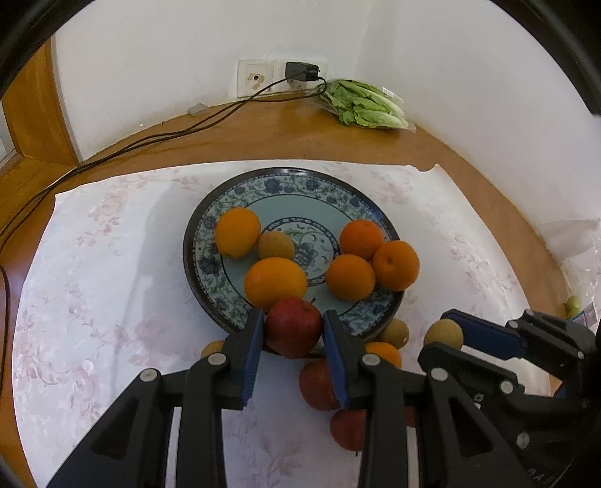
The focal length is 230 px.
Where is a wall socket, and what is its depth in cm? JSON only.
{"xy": [255, 73], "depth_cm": 36.3}
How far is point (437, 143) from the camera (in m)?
0.451
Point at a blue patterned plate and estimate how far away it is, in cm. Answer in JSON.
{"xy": [310, 205], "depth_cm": 21.3}
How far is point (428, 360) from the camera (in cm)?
8.8
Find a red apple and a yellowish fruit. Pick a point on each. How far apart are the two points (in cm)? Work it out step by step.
Red apple: pixel (293, 324), depth ≈ 10.8 cm
Yellowish fruit: pixel (274, 244), depth ≈ 15.4 cm
Difference across the image ≈ 4.3 cm
Depth difference = 15.4 - 10.8 = 4.6 cm
Total distance = √(difference across the image² + depth difference²) = √(4.3² + 4.6²) = 6.3 cm
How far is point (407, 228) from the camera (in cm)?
22.4
